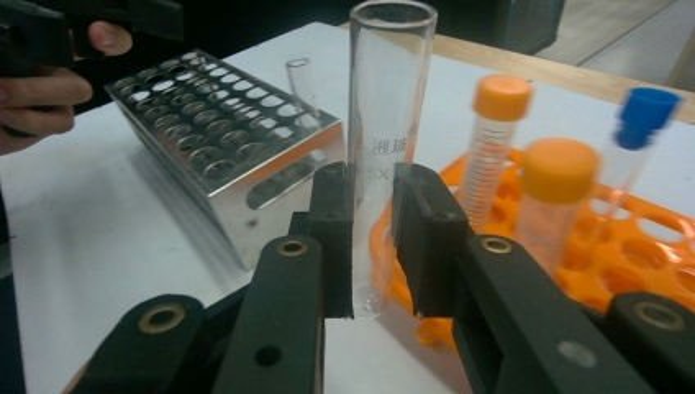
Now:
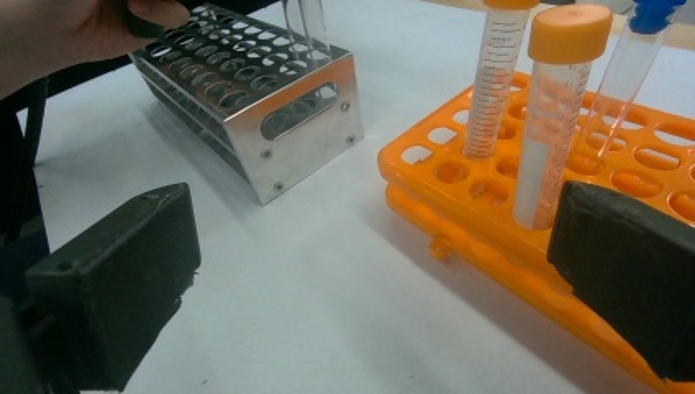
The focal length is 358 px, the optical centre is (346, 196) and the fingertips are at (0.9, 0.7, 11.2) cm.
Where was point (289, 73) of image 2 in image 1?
[277, 138]
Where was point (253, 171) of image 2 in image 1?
[237, 241]
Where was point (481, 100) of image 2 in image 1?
[471, 190]
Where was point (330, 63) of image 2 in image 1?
[318, 132]
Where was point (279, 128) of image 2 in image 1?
[265, 196]
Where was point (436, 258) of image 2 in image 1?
[424, 343]
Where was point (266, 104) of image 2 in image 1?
[252, 177]
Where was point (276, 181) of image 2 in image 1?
[261, 247]
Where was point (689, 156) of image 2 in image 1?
[671, 256]
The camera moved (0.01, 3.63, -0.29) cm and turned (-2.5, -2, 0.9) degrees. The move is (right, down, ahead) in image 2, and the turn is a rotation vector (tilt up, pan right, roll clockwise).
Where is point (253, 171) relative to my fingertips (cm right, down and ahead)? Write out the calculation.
Same point in image 1: (237, 241)
Lens distortion: small
Corrected for the turn = (237, 241) rotated by (2.5, 2, -0.9) degrees = (252, 226)
Shift in y = 226 - 171 = 55 px
Pixels from centre = 226 - 196 = 30 px
Depth = (focal length * move down - pixels from centre * move ahead) / shift = (358 * 3.63 - 30 * (-0.29)) / 55 = (1299.54 - (-8.7)) / 55 = 1308.24 / 55 = 23.8 cm
Right of the camera = (x - centre x) * depth / focal length = (253 - 346) * 23.8 / 358 = -6.2 cm
Down from the camera = (y - centre y) * depth / focal length = (171 - 196) * 23.8 / 358 = -1.7 cm
From the fingertips = (right, down, depth) - fingertips = (-6.2, -1.7, 23.8) - (0.9, 0.7, 11.2) = (-7.1, -2.4, 12.6) cm
Is that point where the fingertips would close? no
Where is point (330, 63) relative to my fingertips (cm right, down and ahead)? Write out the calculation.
Same point in image 1: (318, 132)
Lens distortion: small
Corrected for the turn = (318, 132) rotated by (2.5, 2, -0.9) degrees = (329, 116)
Shift in y = 116 - 63 = 53 px
Pixels from centre = 116 - 196 = -80 px
Depth = (focal length * move down - pixels from centre * move ahead) / shift = (358 * 3.63 - (-80) * (-0.29)) / 53 = (1299.54 - 23.2) / 53 = 1276.34 / 53 = 24.1 cm
Right of the camera = (x - centre x) * depth / focal length = (330 - 346) * 24.1 / 358 = -1.1 cm
Down from the camera = (y - centre y) * depth / focal length = (63 - 196) * 24.1 / 358 = -9.0 cm
From the fingertips = (right, down, depth) - fingertips = (-1.1, -9.0, 24.1) - (0.9, 0.7, 11.2) = (-2.0, -9.7, 12.9) cm
Is that point where the fingertips would close? no
